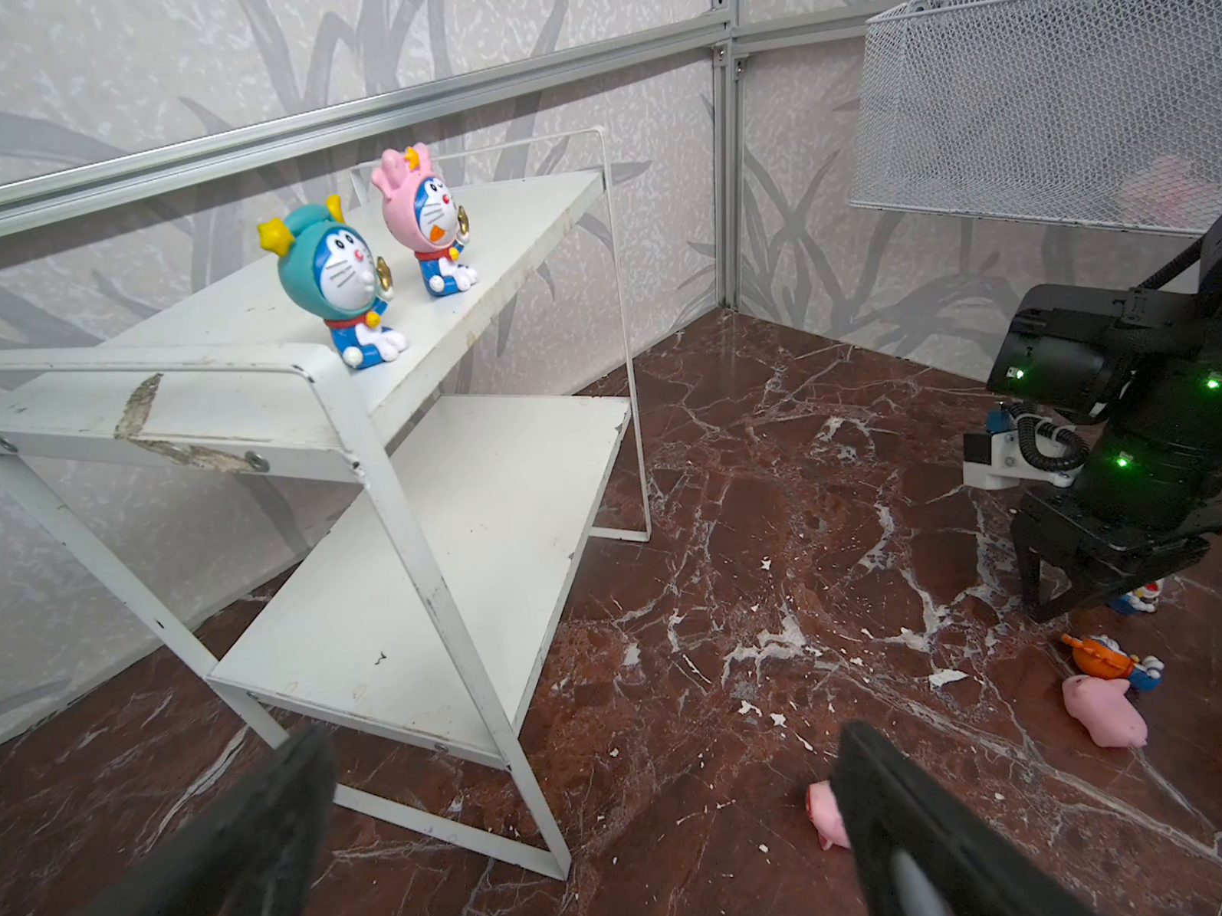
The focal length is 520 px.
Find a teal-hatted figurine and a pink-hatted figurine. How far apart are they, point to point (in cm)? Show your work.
Teal-hatted figurine: at (334, 279), depth ≈ 15.7 cm
Pink-hatted figurine: at (1095, 700), depth ≈ 34.5 cm
Difference across the image ≈ 46.5 cm
Depth difference = 34.5 - 15.7 = 18.8 cm
Distance = sqrt(difference across the image^2 + depth difference^2) = sqrt(46.5^2 + 18.8^2) = 50.2 cm
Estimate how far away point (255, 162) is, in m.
0.461
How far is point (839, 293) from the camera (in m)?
0.829
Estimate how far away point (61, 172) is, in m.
0.391
